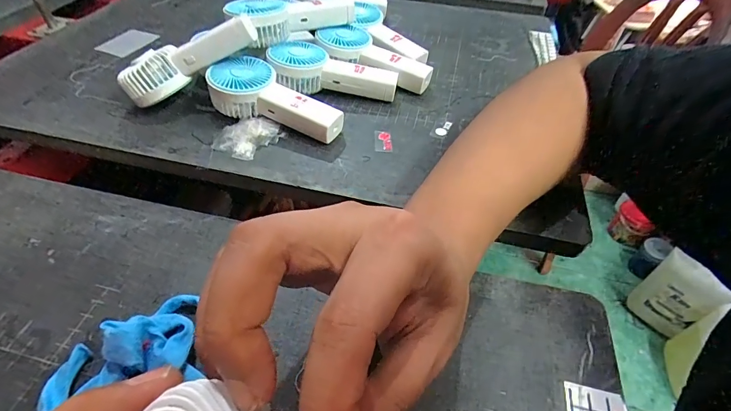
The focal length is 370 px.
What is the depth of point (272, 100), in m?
0.343
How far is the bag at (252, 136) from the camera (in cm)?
35.1
